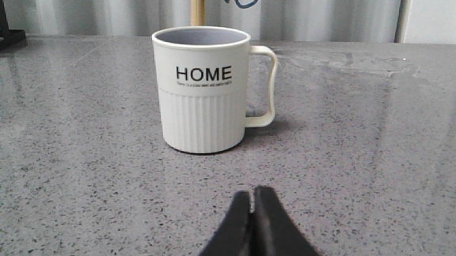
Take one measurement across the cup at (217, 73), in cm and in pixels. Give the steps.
Physical size: about 11.2 cm
Opposite edges: (212, 26), (225, 148)
Size in pixels = sqrt((225 - 212)^2 + (148 - 26)^2) = 123 px
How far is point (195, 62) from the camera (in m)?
0.291
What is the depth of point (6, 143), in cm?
33.6
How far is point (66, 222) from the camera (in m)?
0.244
